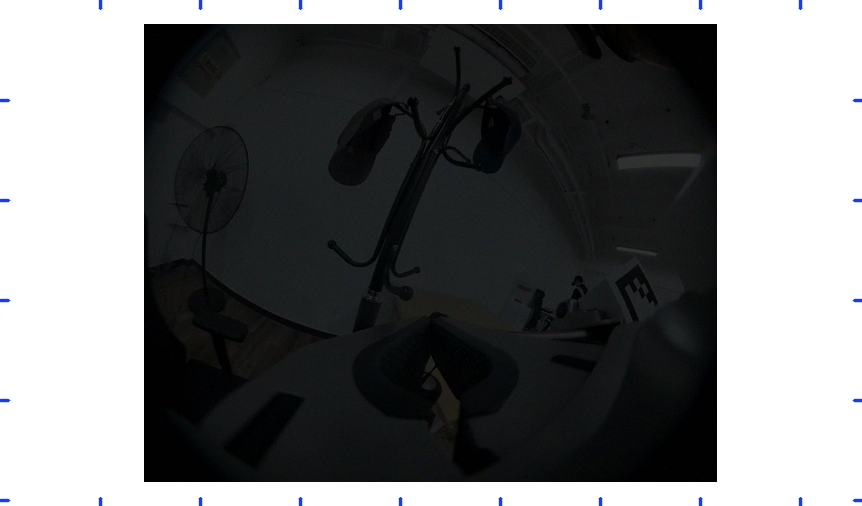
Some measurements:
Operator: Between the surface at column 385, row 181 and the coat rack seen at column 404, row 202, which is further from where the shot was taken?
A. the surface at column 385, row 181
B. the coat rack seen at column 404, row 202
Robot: A.
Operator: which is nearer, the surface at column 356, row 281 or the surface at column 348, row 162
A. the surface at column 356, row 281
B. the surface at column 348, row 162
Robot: B.
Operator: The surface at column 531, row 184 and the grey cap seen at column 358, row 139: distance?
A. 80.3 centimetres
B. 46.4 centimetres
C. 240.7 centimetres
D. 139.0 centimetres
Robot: C.
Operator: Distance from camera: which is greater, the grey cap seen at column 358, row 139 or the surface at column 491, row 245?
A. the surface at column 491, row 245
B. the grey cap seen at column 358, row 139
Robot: A.
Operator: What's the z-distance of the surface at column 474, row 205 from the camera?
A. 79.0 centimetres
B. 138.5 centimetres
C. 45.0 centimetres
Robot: B.
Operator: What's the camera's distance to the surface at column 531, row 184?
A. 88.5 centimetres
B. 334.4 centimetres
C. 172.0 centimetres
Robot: C.
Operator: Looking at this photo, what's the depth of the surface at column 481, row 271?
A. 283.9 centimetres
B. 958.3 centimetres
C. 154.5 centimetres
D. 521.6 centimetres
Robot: C.
